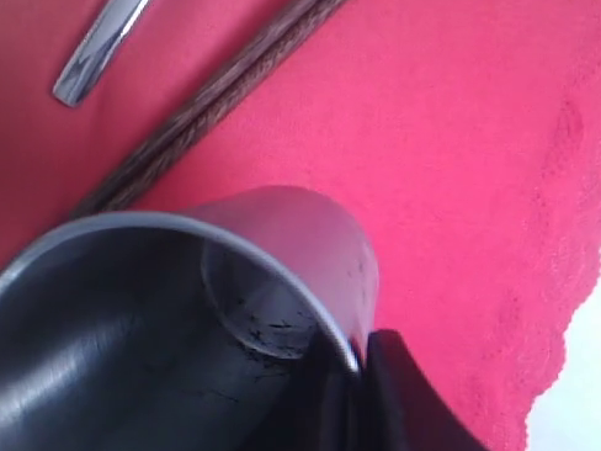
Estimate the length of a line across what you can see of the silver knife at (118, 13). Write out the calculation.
Real size ≈ 1.1 cm
Opposite edges: (105, 5), (133, 23)
Apparent size = √((133 − 105)² + (23 − 5)²) = 33 px
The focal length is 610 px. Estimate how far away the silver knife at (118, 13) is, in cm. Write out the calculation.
Distance = focal length × real size / apparent size = 610 × 1.1 / 33 = 20.3 cm
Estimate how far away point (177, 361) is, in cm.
15.4
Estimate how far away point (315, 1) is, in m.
0.210
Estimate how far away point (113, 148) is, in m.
0.216
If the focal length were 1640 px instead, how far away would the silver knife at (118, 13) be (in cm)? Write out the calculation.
Distance = focal length × real size / apparent size = 1640 × 1.1 / 33 = 54.7 cm
